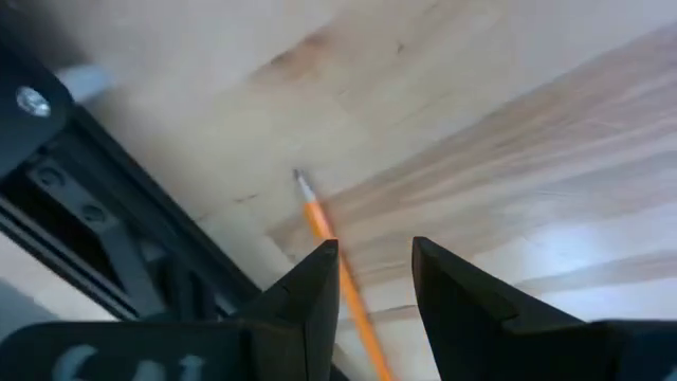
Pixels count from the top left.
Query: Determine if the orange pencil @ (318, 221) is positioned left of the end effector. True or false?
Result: true
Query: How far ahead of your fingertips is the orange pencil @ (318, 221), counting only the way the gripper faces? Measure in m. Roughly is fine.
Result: It's 0.04 m.
